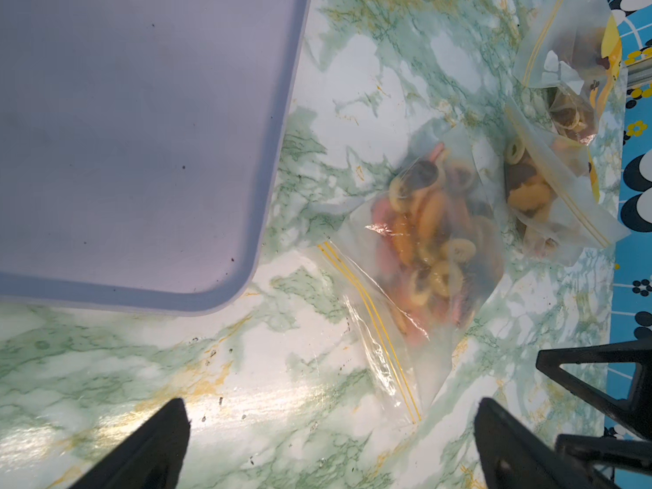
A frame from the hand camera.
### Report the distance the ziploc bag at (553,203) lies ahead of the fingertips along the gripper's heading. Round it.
Roughly 0.25 m.

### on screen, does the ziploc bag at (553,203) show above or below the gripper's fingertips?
Above.

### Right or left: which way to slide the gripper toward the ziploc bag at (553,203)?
Right.

